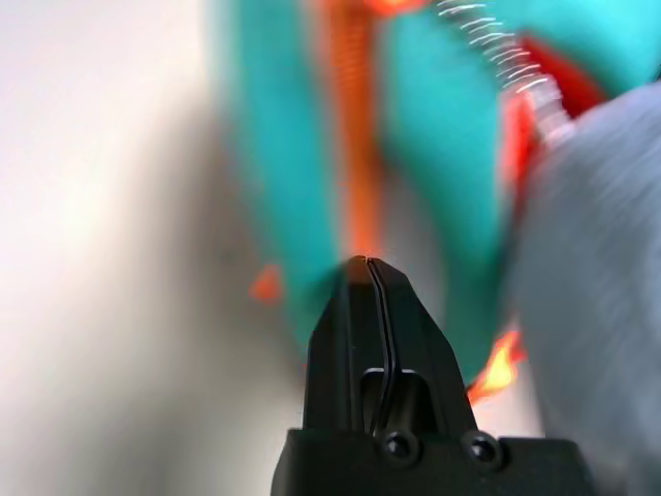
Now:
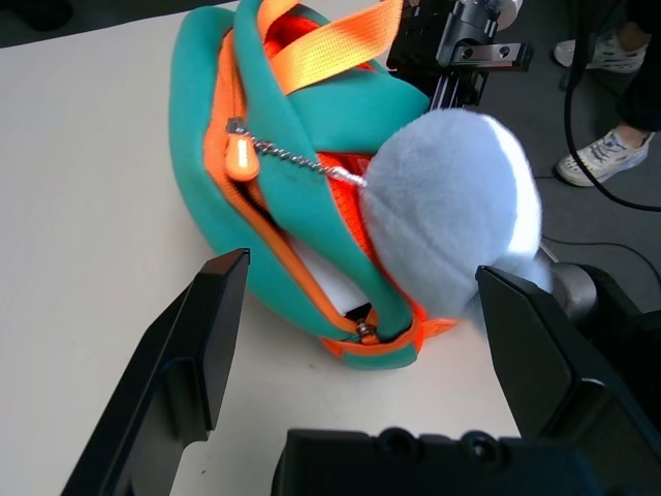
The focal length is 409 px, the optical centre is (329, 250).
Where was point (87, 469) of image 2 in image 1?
on the gripper
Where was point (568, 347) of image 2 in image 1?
on the gripper
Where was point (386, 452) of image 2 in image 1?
on the gripper
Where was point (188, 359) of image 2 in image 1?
on the gripper
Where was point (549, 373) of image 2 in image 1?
on the gripper
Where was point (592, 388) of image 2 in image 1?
on the gripper
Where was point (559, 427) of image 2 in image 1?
on the gripper
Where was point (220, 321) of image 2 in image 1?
on the gripper
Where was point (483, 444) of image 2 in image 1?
on the gripper
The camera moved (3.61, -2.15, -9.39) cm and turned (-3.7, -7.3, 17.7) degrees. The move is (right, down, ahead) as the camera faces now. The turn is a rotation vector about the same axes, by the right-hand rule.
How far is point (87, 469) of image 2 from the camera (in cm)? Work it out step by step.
In image 1: it moves with the camera, so can't triangulate
Estimated depth ≈ 5.8 cm
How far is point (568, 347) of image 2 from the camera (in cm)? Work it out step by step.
In image 1: it moves with the camera, so can't triangulate
Estimated depth ≈ 8.4 cm
